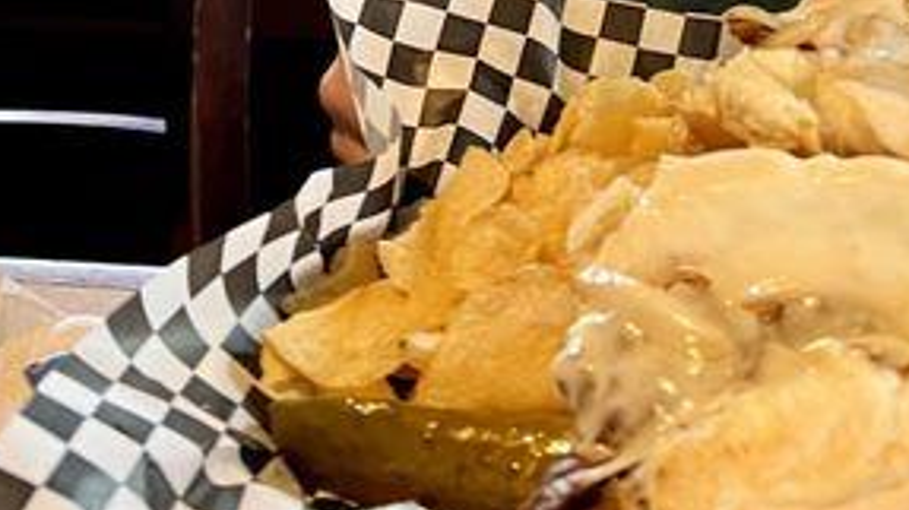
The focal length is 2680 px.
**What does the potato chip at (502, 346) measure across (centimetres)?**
3.9 cm

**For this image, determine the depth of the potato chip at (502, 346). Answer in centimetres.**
71.1 cm

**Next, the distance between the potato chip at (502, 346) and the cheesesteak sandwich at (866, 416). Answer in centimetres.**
12.9 cm

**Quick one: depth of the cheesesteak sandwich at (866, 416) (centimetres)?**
62.3 cm

